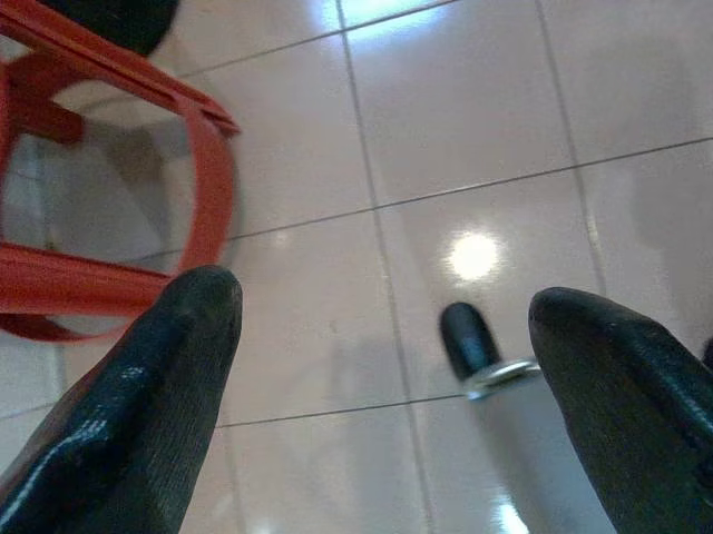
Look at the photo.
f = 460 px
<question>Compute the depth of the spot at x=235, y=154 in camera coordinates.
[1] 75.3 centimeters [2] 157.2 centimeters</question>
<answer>1</answer>
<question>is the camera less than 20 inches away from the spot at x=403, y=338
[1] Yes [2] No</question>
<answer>2</answer>
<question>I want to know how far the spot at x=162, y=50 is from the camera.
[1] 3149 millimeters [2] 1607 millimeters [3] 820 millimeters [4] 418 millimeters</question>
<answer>3</answer>
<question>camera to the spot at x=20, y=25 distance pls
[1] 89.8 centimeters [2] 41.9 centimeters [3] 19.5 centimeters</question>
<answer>2</answer>
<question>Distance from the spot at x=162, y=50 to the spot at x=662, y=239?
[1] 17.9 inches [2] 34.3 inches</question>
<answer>2</answer>
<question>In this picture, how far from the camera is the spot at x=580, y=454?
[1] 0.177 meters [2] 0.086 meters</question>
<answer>2</answer>
